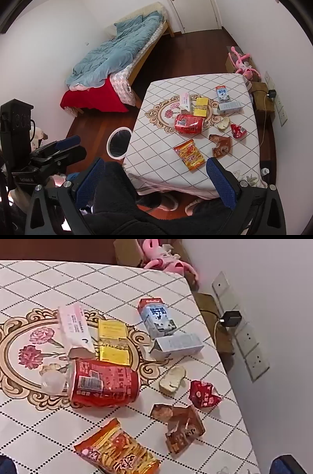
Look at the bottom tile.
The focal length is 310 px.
Give me the width of the red can @ column 103, row 383, please.
Answer:
Approx. 7.1 cm.
How far does the red can @ column 103, row 383 extend at its longest?
Answer:
Approx. 10.9 cm.
